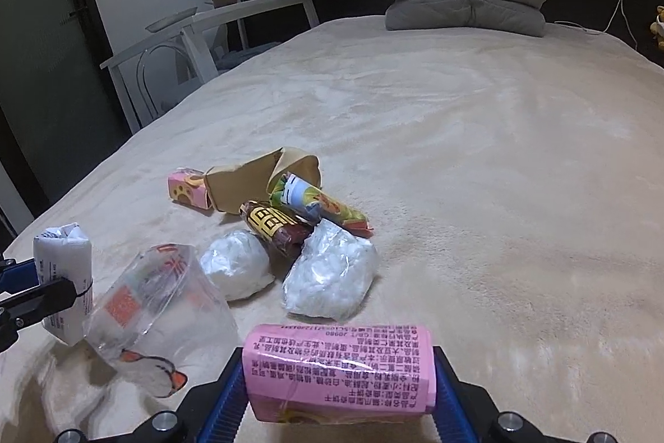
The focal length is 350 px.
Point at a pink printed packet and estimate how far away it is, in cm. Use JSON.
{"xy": [328, 375], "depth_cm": 10.0}
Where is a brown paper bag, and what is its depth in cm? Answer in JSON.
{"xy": [231, 185], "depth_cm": 27.5}
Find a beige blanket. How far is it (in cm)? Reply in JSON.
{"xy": [586, 238], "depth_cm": 20.0}
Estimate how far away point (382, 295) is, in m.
0.209
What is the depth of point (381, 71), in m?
0.560
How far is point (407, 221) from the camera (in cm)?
24.6
